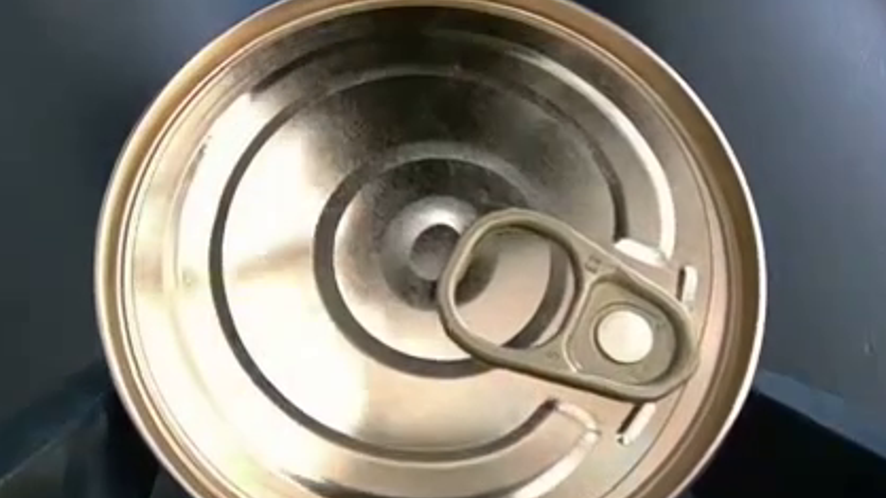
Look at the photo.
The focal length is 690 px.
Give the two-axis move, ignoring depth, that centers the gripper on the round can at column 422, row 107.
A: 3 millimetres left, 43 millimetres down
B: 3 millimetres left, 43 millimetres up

B

